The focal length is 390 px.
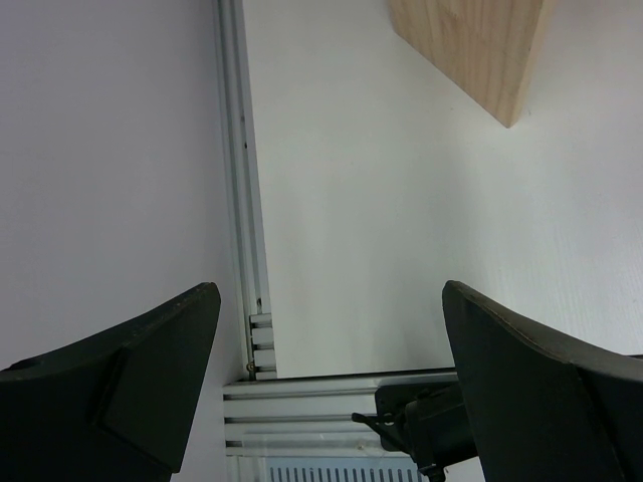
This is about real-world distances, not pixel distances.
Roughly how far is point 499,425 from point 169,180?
476 millimetres

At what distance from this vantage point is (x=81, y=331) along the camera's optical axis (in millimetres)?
353

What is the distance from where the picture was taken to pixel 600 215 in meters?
0.41

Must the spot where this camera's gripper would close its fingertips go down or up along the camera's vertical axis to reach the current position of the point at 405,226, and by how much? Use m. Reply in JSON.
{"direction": "up", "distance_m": 0.037}

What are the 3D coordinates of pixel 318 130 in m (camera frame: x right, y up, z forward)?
(-0.010, 0.150, 0.529)

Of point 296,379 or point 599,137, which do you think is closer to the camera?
point 599,137

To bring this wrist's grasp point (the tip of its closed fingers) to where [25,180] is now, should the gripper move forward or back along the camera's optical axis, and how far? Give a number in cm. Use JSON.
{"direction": "forward", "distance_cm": 17.7}

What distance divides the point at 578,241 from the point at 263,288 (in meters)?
0.39

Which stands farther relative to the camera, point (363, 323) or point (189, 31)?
point (189, 31)

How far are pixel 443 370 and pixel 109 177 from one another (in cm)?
42.0

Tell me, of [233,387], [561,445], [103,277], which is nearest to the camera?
[561,445]

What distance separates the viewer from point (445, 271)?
454 mm

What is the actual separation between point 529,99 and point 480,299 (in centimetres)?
41.7

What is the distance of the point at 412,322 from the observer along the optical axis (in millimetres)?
460

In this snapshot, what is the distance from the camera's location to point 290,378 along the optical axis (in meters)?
0.51

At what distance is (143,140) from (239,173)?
155mm

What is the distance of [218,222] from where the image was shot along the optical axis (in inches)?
22.53

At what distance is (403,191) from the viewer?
481 mm

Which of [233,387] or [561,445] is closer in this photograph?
[561,445]

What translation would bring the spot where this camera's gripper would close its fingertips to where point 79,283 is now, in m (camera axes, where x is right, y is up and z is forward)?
(-0.229, -0.020, 0.209)

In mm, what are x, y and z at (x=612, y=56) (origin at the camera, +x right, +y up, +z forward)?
(310, 201, 422)

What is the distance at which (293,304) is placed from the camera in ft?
1.68

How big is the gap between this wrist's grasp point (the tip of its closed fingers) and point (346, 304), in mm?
346

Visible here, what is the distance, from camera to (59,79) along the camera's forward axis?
1.207ft

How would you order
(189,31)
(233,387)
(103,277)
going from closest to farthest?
(103,277)
(233,387)
(189,31)

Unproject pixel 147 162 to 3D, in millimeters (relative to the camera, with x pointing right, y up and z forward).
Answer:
(-211, 94, 459)
